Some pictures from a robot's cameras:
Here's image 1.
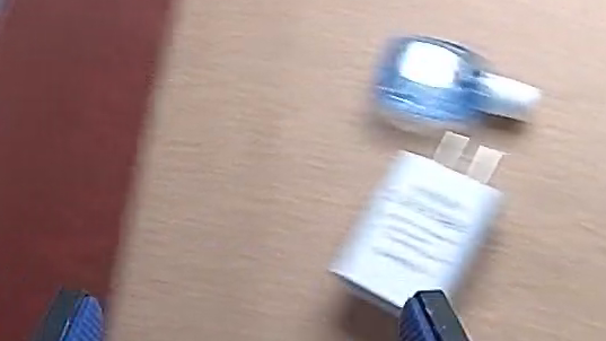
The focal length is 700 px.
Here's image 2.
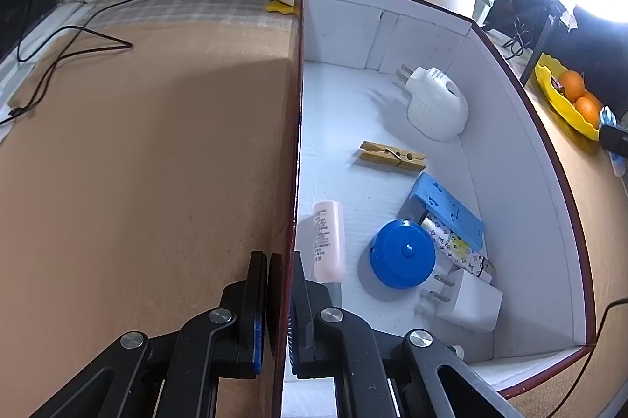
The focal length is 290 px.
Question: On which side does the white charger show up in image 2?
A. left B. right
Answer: B.

